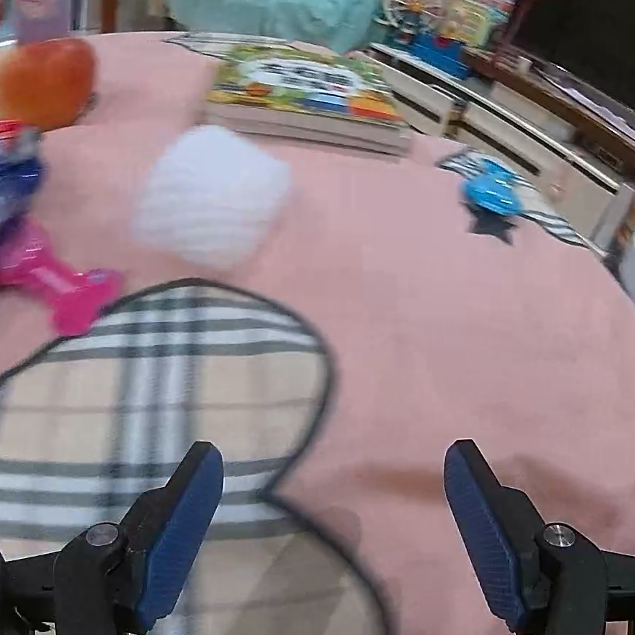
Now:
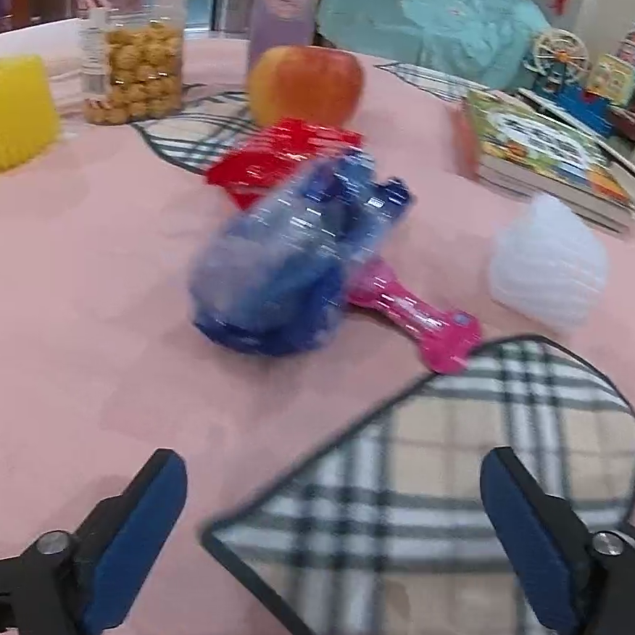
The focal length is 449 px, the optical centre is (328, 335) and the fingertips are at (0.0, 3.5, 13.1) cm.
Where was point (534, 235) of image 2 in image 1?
[162, 173]
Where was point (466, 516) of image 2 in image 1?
[58, 480]
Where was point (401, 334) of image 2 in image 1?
[41, 304]
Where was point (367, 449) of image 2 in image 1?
out of view
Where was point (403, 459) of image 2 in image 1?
[9, 425]
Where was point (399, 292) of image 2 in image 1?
[47, 262]
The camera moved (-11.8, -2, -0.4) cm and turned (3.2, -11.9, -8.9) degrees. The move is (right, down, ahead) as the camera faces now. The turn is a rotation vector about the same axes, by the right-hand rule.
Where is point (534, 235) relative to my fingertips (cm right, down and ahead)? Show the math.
In image 1: (162, 173)
Lens distortion: too large to triangulate
Depth by eye ≈ 18.8 cm
Right of the camera ≈ 9.5 cm
Down from the camera ≈ -4.6 cm
From the fingertips = (right, down, depth) - fingertips = (9.5, -4.6, 18.8) - (0.0, 3.5, 13.1) = (9.5, -8.1, 5.7) cm
Between the fingers? no
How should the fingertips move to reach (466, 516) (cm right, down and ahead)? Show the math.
In image 1: (58, 480)
Lens distortion: too large to triangulate
Depth by eye ≈ 14.1 cm
Right of the camera ≈ 4.8 cm
Down from the camera ≈ 6.3 cm
From the fingertips = (right, down, depth) - fingertips = (4.8, 6.3, 14.1) - (0.0, 3.5, 13.1) = (4.8, 2.8, 1.0) cm
Between the fingers? no
